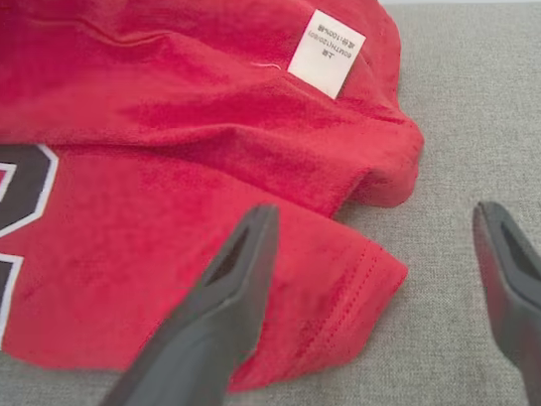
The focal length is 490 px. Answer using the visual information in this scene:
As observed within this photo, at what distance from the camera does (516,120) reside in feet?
0.81

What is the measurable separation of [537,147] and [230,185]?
0.15 m

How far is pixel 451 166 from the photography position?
9.06 inches

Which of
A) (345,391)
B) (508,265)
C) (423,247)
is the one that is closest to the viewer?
(508,265)

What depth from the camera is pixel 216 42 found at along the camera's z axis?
0.748ft

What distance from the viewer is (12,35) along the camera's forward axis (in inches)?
9.39

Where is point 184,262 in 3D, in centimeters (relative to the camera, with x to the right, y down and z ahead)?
(-3.1, 2.2, 19.6)

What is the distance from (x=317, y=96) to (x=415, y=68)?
0.12m

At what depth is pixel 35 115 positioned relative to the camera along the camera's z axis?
0.23 meters

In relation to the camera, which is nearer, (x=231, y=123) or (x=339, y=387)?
(x=339, y=387)

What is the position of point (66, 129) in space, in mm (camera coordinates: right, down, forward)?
(-79, -29, 218)

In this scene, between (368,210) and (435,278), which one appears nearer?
(435,278)

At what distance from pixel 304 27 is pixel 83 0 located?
93mm

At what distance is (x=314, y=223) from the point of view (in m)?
0.19

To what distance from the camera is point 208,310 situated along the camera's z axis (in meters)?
0.09

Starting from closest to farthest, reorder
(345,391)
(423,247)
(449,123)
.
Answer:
1. (345,391)
2. (423,247)
3. (449,123)

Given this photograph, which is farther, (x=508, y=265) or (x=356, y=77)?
(x=356, y=77)

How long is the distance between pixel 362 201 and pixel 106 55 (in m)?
0.13

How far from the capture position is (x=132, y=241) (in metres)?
0.20

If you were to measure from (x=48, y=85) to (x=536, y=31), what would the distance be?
31.1 centimetres

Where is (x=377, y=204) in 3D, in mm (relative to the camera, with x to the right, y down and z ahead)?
(49, 1, 220)

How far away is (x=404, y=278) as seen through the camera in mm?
183

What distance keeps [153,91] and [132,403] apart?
0.17 metres
